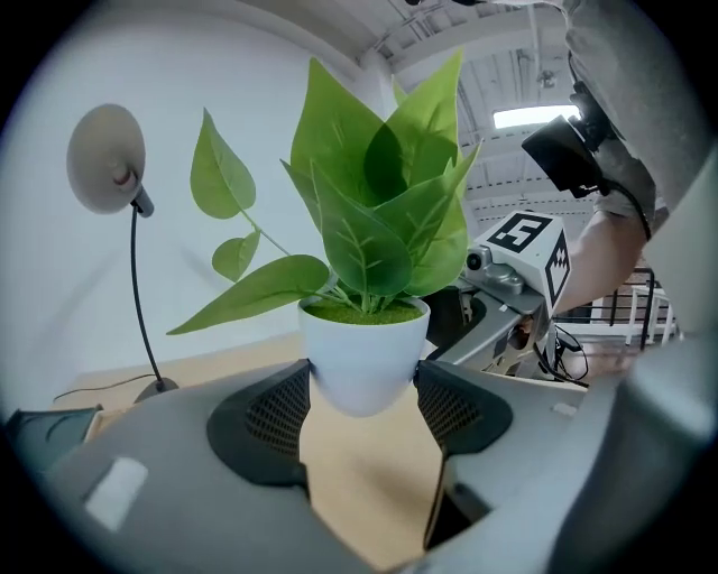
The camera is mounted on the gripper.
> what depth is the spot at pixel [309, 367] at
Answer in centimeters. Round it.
Its depth is about 8 cm.
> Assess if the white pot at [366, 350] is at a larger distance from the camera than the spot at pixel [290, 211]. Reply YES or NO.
NO.
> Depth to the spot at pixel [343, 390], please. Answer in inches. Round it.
Roughly 3 in from the viewpoint.
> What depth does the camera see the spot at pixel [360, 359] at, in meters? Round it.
Approximately 0.07 m.
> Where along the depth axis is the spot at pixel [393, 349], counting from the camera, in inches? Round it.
Around 3 in.
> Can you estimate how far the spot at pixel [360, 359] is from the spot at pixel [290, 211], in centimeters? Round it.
I'd say 74 cm.
